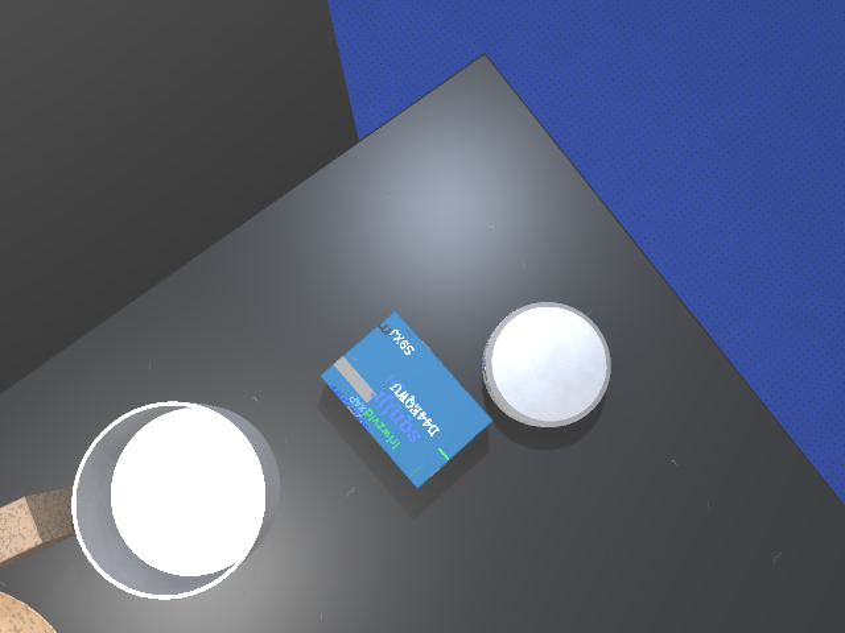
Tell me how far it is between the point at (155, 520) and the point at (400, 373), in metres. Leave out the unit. 0.201
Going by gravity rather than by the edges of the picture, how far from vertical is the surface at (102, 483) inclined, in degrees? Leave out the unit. 1
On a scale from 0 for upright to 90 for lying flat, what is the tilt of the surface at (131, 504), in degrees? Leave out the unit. 90
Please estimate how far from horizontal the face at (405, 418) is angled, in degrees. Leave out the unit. 0
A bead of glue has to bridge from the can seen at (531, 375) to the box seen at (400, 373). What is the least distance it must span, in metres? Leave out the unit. 0.012
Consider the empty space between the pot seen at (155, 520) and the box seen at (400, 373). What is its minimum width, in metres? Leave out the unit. 0.060
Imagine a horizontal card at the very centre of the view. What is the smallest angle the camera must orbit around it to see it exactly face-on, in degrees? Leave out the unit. 8
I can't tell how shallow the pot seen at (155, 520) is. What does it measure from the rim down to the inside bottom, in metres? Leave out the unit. 0.051
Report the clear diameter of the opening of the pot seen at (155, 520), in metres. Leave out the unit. 0.117
